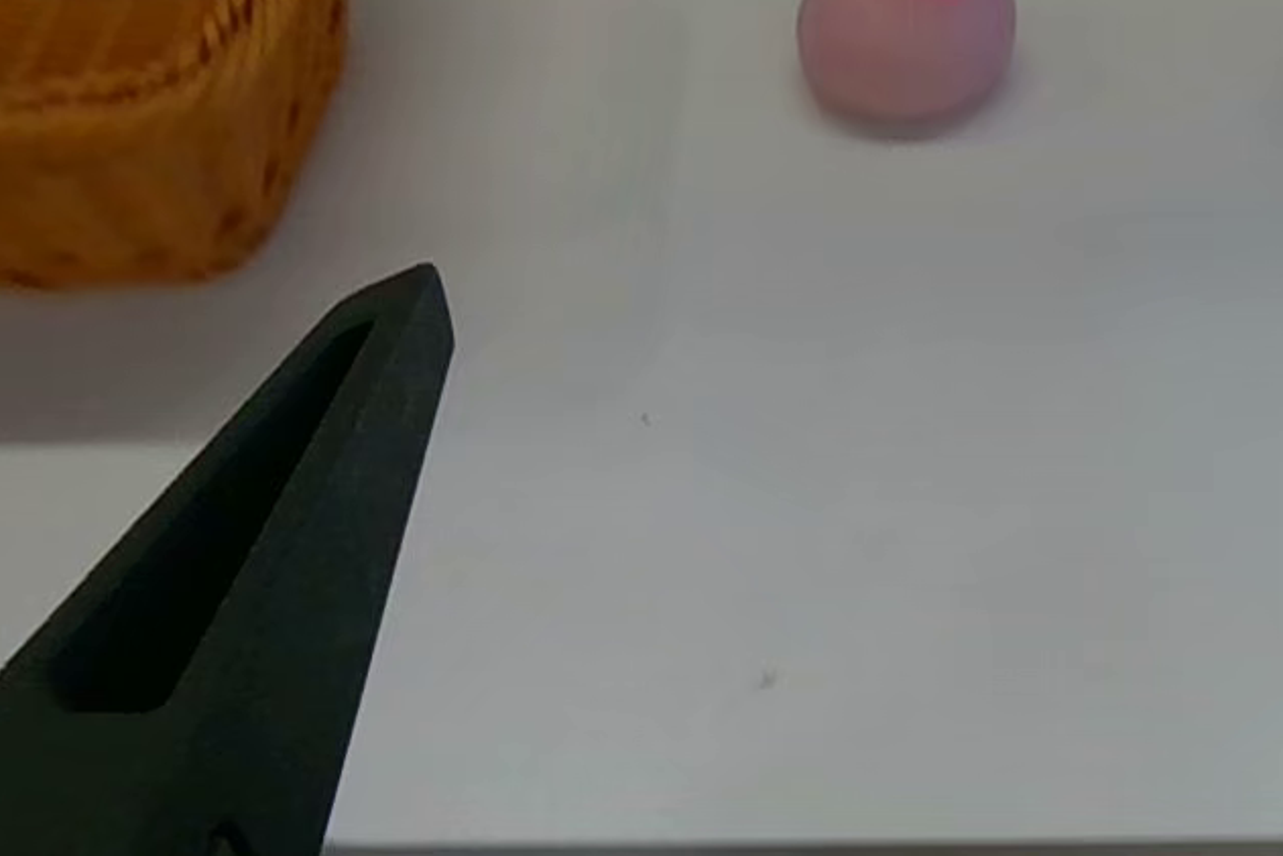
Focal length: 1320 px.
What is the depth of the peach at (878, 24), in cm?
37.7
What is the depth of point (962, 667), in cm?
27.4
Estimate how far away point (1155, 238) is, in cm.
35.3
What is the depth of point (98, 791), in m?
0.070
